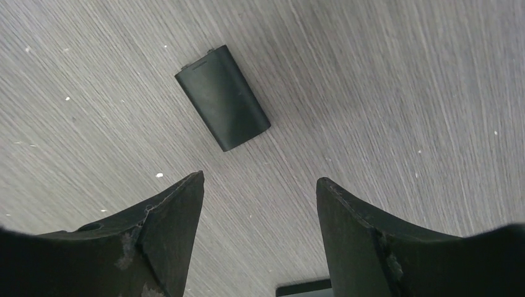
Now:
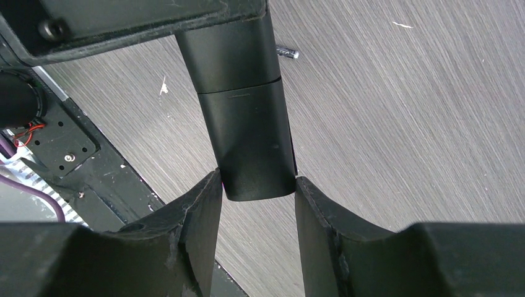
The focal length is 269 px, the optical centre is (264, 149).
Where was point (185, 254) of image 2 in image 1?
on the gripper
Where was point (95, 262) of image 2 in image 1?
on the gripper
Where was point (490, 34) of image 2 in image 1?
out of view
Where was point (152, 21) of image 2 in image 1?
moved
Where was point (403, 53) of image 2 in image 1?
out of view
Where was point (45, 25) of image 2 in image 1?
moved
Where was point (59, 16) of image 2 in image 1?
moved
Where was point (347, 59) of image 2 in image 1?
out of view
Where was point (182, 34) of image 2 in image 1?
moved
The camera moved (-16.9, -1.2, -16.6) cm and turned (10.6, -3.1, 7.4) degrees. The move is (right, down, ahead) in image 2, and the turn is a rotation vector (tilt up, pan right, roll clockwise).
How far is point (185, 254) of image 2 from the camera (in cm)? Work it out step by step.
Match in image 1: it moves with the camera, so can't triangulate
Estimated depth ≈ 7.8 cm
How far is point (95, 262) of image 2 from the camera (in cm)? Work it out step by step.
Match in image 1: it moves with the camera, so can't triangulate
Estimated depth ≈ 4.2 cm
